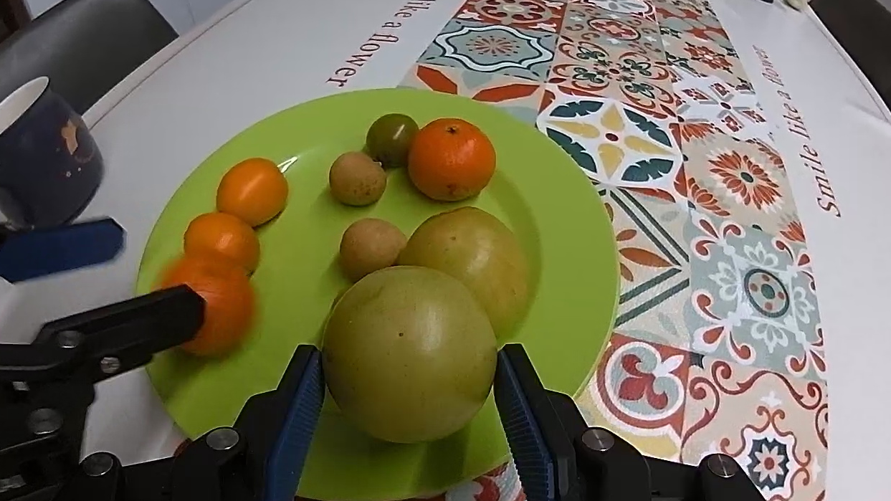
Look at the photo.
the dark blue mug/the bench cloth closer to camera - The dark blue mug
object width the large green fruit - 4.4 cm
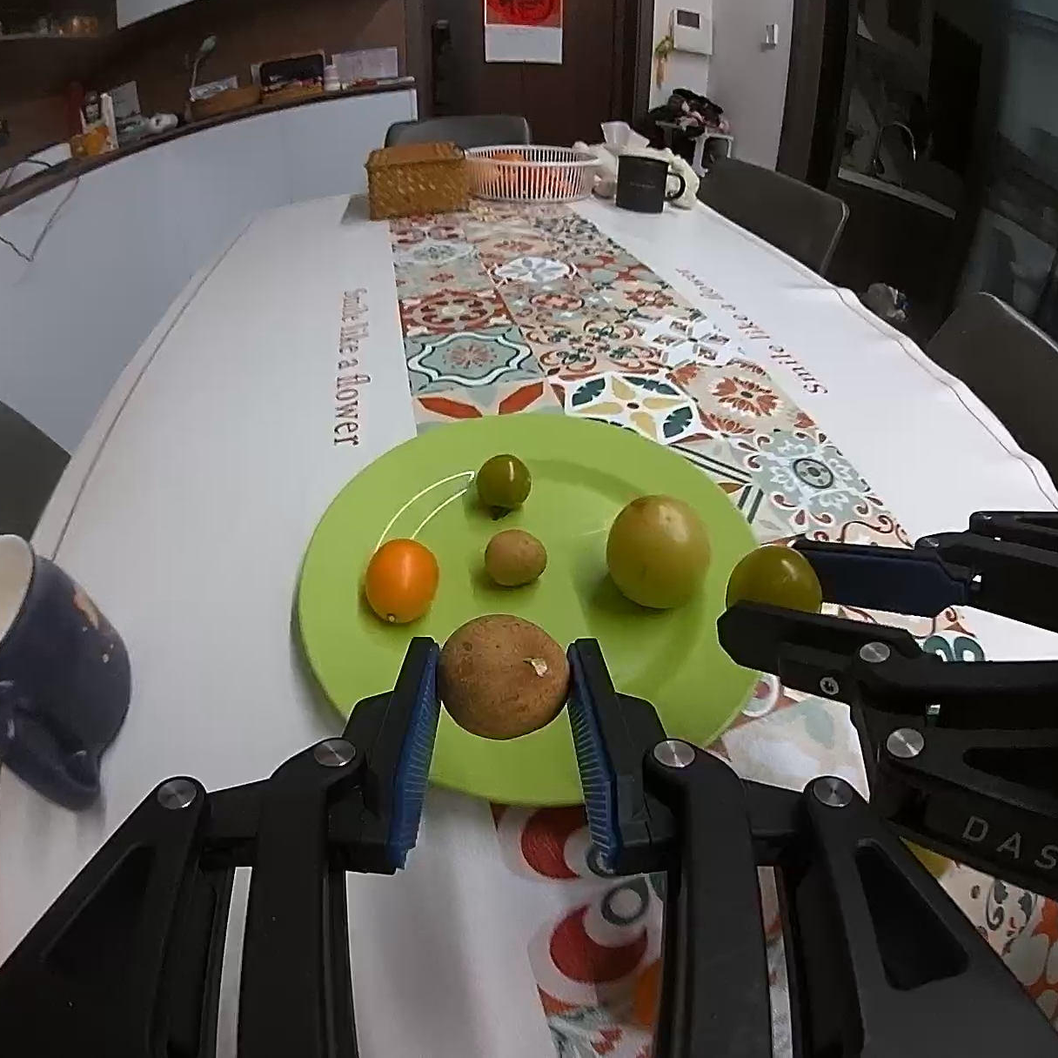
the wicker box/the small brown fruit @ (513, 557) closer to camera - The small brown fruit
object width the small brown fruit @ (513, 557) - 2.8 cm
